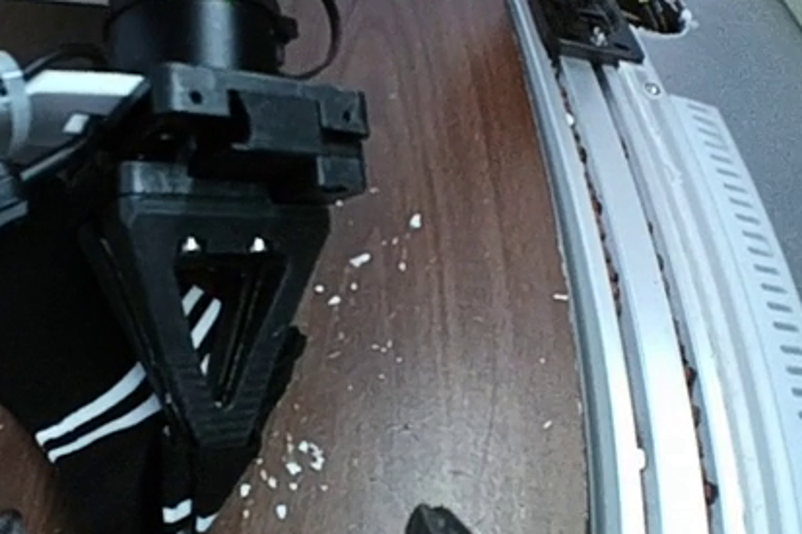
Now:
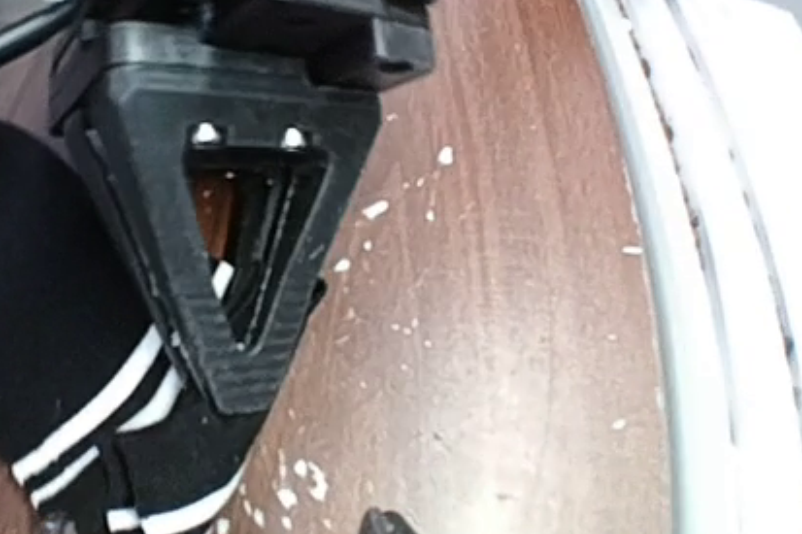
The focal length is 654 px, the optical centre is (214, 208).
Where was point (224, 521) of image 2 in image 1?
[245, 485]
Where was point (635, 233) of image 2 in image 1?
[564, 285]
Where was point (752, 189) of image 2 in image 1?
[667, 253]
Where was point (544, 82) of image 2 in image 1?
[497, 166]
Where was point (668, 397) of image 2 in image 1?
[588, 406]
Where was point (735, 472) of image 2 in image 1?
[643, 465]
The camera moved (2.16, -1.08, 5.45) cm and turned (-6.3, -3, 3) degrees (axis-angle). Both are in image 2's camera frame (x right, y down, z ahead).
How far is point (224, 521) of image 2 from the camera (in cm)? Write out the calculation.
In image 1: (245, 485)
Lens distortion: too large to triangulate
Depth ~ 14.4 cm
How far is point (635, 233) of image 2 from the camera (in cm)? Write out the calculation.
In image 1: (564, 285)
Lens distortion: too large to triangulate
Depth ~ 17.9 cm
